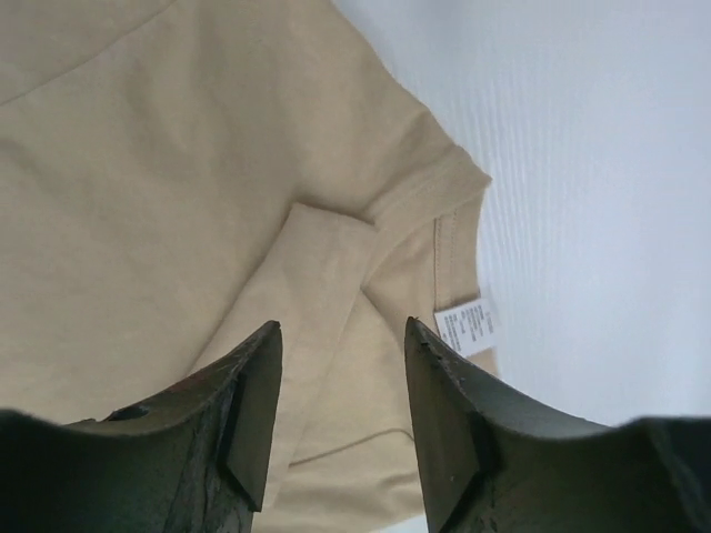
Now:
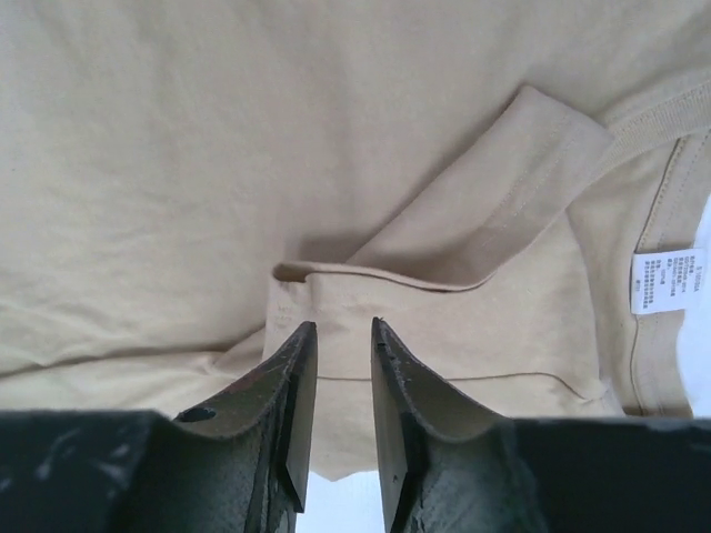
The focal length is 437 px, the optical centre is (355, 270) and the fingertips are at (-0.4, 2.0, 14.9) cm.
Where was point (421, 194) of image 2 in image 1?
[236, 303]
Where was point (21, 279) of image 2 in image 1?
out of view
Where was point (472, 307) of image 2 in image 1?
[313, 388]
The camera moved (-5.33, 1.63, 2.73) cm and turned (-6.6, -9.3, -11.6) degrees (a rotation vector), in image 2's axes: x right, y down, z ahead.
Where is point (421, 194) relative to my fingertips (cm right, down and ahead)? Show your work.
Same point in image 1: (236, 303)
Lens distortion: small
Without the rotation = (236, 303) rotated by (6.6, 9.3, 11.6) degrees = (310, 236)
Disparity in x = 310 − 421 = -111 px
Pixels from centre = 310 − 355 = -45 px
Depth = (focal length × move right − pixels from centre × move ahead) / disparity = (437 × (-5.33) − (-45) × 2.73) / (-111) = (-2329.21 − (-122.85)) / (-111) = -2206.36 / (-111) = 19.9 cm
Right of the camera = (x − centre x) × depth / focal length = (421 − 355) × 19.9 / 437 = 3.0 cm
Down from the camera = (y − centre y) × depth / focal length = (194 − 270) × 19.9 / 437 = -3.5 cm
Offset = (right, down, depth) − fingertips = (3.0, -3.5, 19.9) − (-0.4, 2.0, 14.9) = (3.4, -5.5, 5.0) cm
Between the fingers? no
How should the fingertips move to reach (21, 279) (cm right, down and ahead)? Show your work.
Same point in image 1: out of view, so can't triangulate
Depth by eye ≈ 23.4 cm
Right of the camera ≈ -18.2 cm
Down from the camera ≈ 0.5 cm
Offset = (right, down, depth) − fingertips = (-18.2, 0.5, 23.4) − (-0.4, 2.0, 14.9) = (-17.8, -1.5, 8.5) cm
Between the fingers? no
